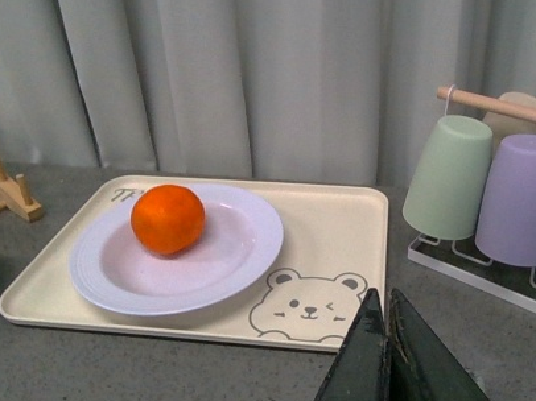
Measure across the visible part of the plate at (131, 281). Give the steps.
Actual span ≈ 21.6 cm
Opposite edges: (71, 277), (281, 225)
Span in the image = √((281 − 71)² + (277 − 225)²) = 216 px
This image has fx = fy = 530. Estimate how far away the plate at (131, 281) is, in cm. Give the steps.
Distance = focal length × actual span / span in the image = 530 × 21.6 / 216 = 53.0 cm
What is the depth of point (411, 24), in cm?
62.8
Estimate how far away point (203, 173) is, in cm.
74.6
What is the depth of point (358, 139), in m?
0.690
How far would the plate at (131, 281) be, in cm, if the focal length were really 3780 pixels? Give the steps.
Distance = focal length × actual span / span in the image = 3780 × 21.6 / 216 = 378.0 cm
